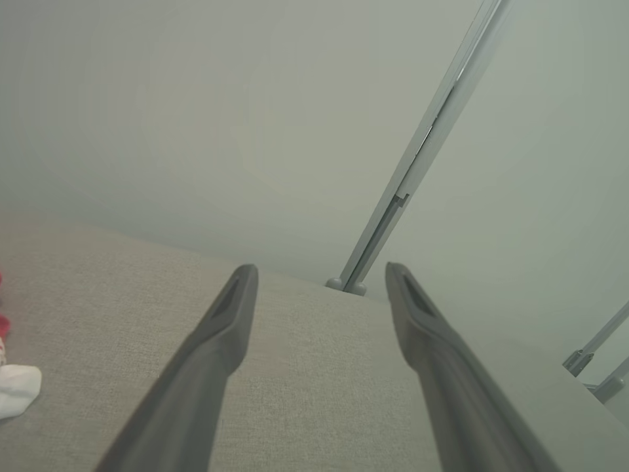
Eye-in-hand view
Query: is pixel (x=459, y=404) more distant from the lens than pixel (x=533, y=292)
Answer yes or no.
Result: no
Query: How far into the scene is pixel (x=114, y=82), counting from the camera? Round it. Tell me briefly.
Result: 22 inches, roughly.
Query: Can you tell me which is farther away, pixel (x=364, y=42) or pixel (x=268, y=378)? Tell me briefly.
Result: That would be pixel (x=364, y=42).
